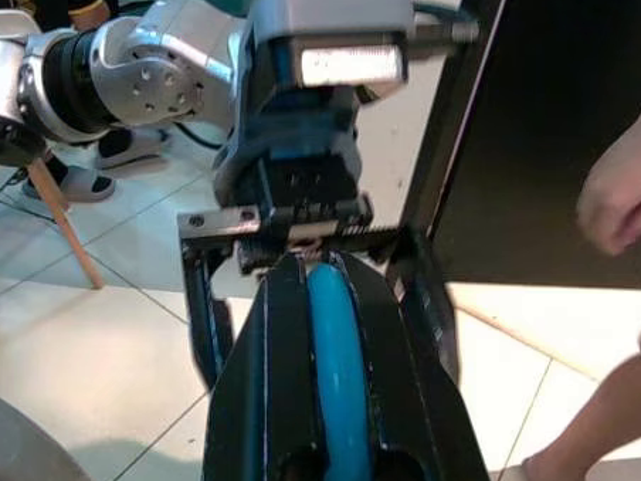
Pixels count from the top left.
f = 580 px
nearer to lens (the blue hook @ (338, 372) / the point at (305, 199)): the blue hook @ (338, 372)
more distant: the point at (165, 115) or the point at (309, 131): the point at (165, 115)
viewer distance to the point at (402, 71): 18.3 centimetres
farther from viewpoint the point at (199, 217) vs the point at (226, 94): the point at (226, 94)
